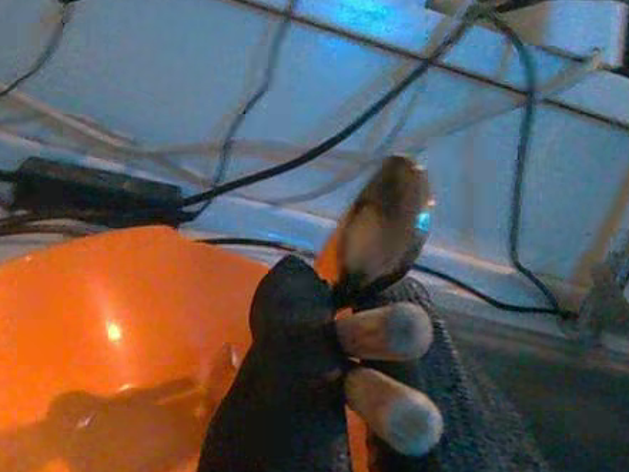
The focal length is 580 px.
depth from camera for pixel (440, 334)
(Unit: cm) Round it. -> 8 cm
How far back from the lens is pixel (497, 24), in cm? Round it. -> 49 cm
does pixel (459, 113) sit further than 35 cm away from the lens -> yes
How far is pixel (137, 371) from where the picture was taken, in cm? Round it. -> 27 cm
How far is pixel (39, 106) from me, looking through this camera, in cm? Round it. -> 48 cm
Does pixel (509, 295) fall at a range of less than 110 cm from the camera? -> yes
